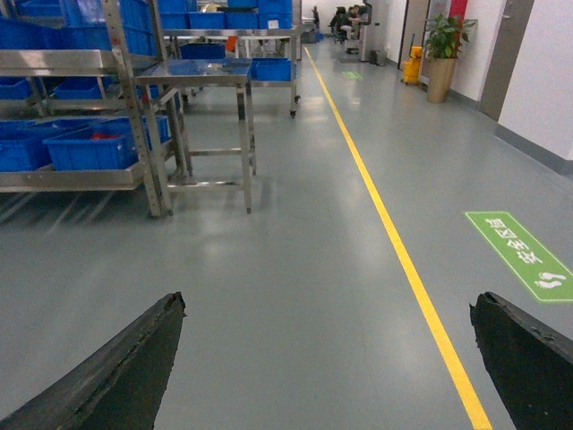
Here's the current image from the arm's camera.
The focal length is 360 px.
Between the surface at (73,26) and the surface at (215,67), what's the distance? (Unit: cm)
76.8
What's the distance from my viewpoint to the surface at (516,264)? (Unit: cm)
172.3
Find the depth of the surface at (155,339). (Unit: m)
0.081
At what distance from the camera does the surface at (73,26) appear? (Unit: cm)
190.1
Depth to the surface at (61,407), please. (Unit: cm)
6.0
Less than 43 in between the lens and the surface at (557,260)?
no
